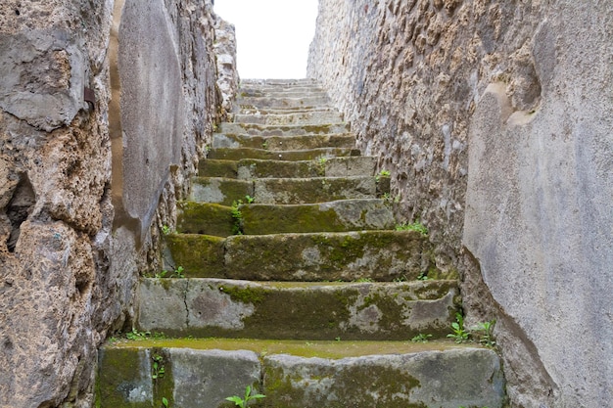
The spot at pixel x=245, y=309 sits 213 centimeters from the camera.
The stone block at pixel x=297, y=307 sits 214 centimeters from the camera.
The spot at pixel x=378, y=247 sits 243 centimeters from the camera.
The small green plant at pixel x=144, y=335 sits 203 centimeters from the camera.
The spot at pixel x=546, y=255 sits 164 centimeters from the camera.
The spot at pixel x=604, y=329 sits 145 centimeters from the camera.
